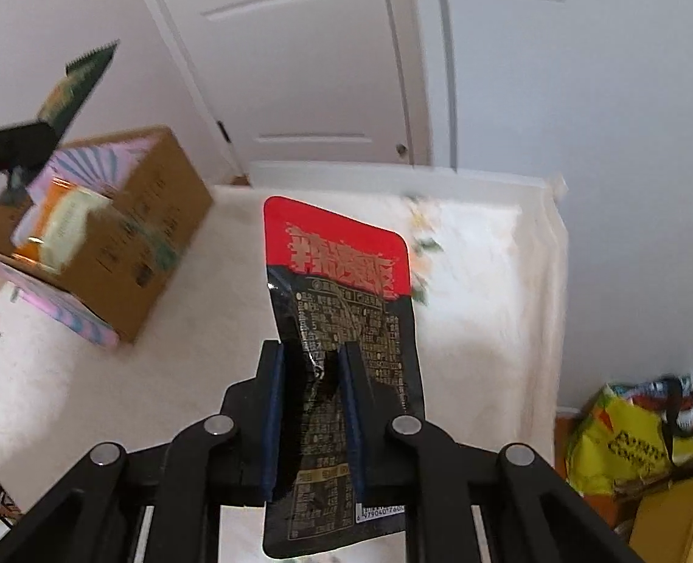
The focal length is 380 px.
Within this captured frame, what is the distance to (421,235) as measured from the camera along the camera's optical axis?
0.295 meters

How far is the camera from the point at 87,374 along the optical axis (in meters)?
0.275

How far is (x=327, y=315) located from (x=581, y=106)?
0.256 meters

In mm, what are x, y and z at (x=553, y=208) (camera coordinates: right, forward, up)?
(137, 214, 45)

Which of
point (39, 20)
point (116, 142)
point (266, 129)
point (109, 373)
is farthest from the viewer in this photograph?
point (266, 129)

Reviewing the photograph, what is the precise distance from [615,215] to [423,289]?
225 millimetres

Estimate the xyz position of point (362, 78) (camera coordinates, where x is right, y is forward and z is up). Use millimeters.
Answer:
(63, 1064, 640)

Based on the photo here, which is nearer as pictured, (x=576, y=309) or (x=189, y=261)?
(x=189, y=261)

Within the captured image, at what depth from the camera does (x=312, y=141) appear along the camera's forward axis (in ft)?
4.455

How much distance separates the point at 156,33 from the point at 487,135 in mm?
1312

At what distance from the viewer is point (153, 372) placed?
268 mm

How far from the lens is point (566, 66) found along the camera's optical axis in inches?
7.88

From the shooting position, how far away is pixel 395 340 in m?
0.153

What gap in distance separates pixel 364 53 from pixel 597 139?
3.107 ft

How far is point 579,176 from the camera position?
0.277 m

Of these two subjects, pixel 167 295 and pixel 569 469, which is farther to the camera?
pixel 569 469

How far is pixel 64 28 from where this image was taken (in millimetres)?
663

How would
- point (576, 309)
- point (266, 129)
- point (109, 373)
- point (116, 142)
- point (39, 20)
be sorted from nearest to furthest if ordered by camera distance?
1. point (109, 373)
2. point (116, 142)
3. point (576, 309)
4. point (39, 20)
5. point (266, 129)

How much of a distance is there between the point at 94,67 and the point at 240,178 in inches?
62.35

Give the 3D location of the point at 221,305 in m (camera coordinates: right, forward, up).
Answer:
(-0.102, 0.293, -0.020)

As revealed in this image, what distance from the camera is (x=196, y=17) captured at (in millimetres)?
954

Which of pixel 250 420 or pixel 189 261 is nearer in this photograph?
pixel 250 420

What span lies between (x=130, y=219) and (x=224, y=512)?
0.230 meters
